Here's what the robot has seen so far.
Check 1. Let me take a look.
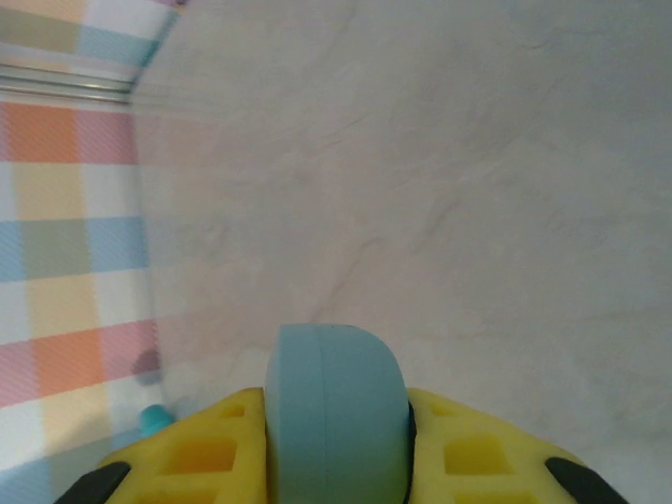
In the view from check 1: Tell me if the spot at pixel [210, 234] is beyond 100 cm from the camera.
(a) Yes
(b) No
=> (b)
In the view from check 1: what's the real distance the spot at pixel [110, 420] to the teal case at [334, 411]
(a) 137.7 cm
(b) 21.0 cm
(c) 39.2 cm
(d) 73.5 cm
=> (d)
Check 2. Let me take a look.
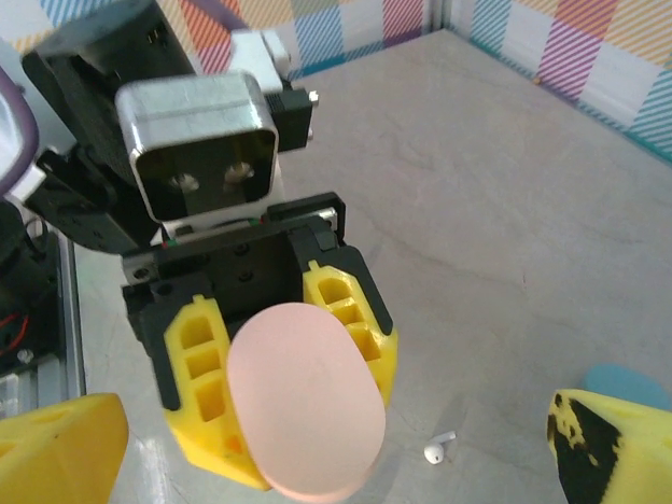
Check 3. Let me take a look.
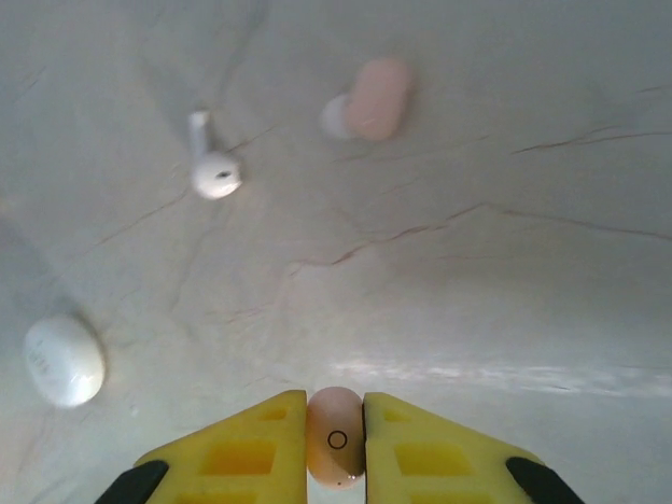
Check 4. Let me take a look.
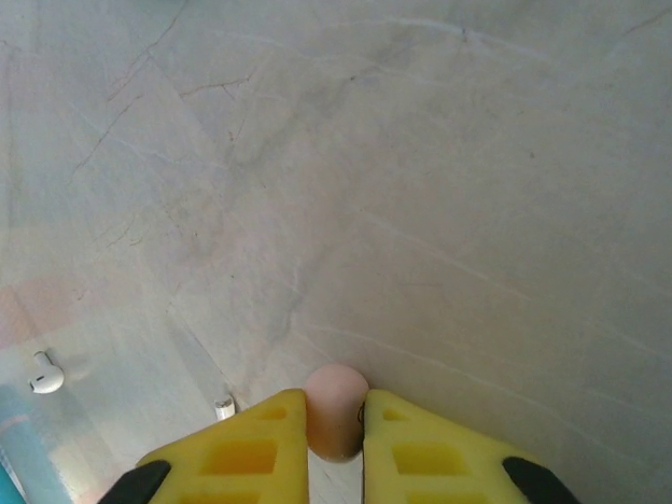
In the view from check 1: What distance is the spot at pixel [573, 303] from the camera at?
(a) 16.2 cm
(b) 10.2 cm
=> (a)
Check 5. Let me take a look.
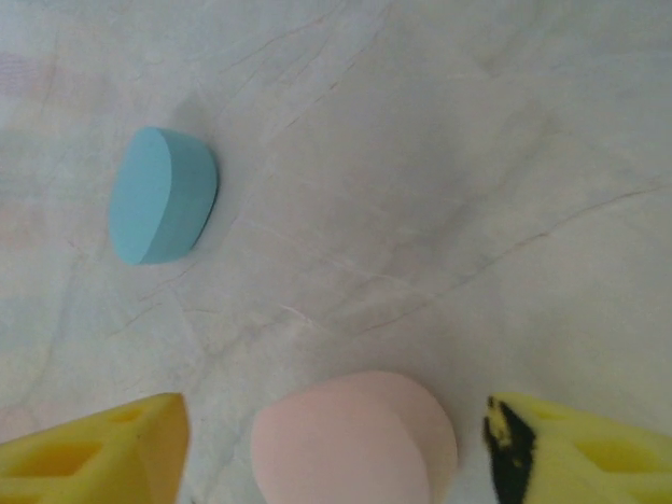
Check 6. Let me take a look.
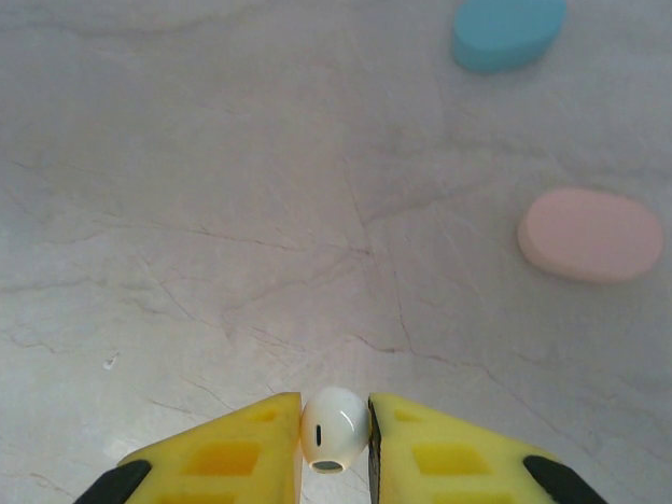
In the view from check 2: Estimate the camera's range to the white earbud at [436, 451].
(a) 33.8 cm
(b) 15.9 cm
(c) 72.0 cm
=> (a)
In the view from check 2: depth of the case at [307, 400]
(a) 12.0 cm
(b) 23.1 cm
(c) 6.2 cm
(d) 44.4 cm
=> (a)
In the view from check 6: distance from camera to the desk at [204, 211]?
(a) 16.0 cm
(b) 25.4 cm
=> (b)
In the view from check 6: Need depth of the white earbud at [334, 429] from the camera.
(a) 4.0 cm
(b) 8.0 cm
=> (b)
